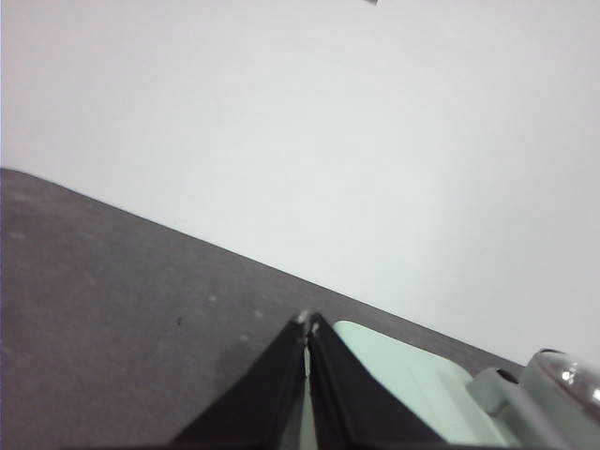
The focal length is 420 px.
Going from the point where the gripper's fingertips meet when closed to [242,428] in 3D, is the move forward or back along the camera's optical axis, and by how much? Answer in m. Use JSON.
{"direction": "back", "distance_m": 0.053}

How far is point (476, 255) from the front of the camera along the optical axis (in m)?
0.789

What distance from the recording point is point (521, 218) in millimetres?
775

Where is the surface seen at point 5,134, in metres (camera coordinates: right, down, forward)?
(-0.460, -0.139, 0.650)

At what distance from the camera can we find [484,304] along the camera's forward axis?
2.688ft

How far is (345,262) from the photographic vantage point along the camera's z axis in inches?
30.39

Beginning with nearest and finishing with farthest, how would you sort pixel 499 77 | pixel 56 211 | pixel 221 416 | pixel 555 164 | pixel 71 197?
pixel 221 416, pixel 56 211, pixel 71 197, pixel 499 77, pixel 555 164

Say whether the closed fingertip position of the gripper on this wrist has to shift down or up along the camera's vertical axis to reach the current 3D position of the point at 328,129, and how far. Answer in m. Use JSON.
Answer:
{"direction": "up", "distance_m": 0.187}

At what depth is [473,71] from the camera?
0.692 meters

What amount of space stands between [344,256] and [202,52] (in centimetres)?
40.8

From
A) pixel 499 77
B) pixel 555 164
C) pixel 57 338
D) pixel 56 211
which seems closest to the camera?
pixel 57 338

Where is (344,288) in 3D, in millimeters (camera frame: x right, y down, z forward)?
(69, 116, 785)

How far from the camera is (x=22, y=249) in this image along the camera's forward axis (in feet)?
1.524

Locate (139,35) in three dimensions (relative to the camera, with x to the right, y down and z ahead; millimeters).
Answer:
(-248, -282, 633)

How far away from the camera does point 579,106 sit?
0.725m

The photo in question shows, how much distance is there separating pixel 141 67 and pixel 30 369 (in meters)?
0.477

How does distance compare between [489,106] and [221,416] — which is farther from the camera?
[489,106]

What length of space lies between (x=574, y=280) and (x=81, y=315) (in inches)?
32.93

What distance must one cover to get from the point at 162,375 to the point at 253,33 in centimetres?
50.4

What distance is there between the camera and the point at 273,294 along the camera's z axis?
0.648 m

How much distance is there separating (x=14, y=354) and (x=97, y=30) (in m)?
0.493

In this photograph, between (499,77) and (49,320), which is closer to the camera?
(49,320)

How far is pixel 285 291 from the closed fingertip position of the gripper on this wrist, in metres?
0.565

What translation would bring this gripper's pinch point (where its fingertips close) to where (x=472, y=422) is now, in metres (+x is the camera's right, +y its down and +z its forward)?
(0.137, 0.134, 0.233)

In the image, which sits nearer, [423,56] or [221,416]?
[221,416]

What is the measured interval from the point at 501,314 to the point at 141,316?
673 millimetres

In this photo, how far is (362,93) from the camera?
68.5 centimetres
